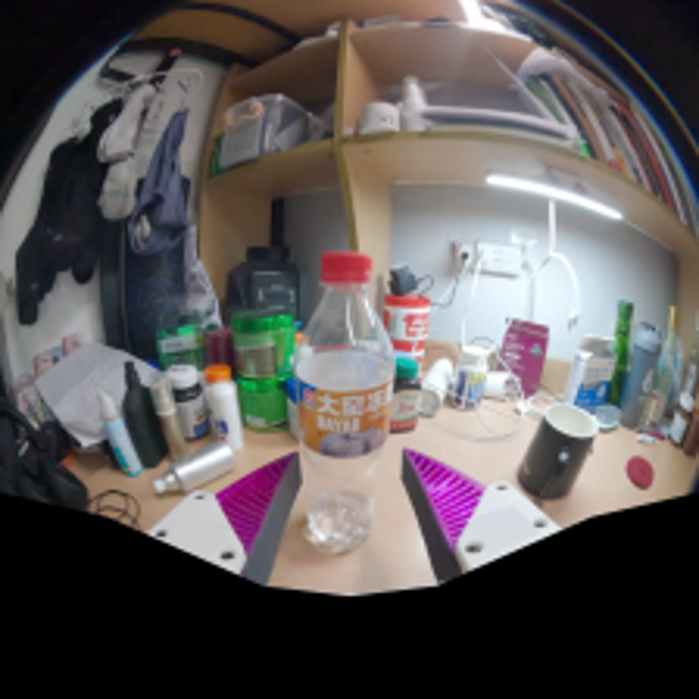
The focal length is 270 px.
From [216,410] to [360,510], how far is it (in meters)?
0.25

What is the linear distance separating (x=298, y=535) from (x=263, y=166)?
62.2 centimetres

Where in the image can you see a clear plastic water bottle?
(344, 382)

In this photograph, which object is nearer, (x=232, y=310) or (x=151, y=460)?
(x=151, y=460)

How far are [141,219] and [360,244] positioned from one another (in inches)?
16.58

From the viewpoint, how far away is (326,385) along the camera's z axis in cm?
14.1

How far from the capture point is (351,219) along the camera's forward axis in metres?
0.45

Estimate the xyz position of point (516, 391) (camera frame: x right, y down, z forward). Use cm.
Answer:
(36.0, 9.5, 51.0)

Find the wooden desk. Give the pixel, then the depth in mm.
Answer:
(482, 457), 342 mm

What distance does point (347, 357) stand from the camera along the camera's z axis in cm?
14.0

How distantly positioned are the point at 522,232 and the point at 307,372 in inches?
28.72

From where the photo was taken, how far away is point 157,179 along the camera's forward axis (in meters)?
0.32

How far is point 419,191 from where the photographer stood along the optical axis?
0.67 metres

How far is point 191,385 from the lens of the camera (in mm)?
338

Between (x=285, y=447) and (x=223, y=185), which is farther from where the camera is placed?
(x=223, y=185)

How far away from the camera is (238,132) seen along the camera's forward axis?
0.42 m

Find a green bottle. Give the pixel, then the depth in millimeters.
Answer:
[266, 344], 363 millimeters

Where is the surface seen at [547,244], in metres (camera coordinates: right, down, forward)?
(0.535, -0.280, 0.555)

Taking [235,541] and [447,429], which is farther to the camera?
[447,429]

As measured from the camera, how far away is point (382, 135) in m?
0.33

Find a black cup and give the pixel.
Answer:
(557, 450)
